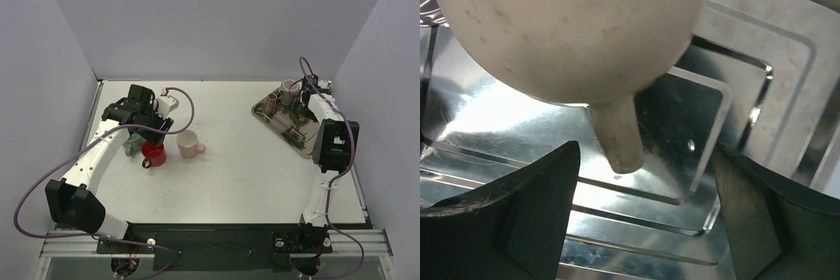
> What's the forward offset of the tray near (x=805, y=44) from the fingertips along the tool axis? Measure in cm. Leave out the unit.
7.1
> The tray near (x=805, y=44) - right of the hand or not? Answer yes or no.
Yes.
